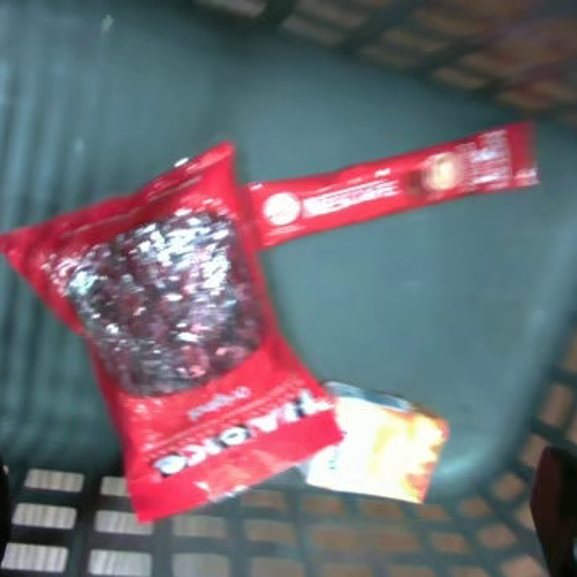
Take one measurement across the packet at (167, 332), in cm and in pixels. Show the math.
Real size: about 15.6 cm
Endpoints: (114, 199), (232, 492)
Apparent size = sqrt((232 - 114)^2 + (492 - 199)^2) = 316 px
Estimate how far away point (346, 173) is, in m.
0.26
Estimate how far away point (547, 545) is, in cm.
9.1
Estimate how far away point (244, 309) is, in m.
0.24
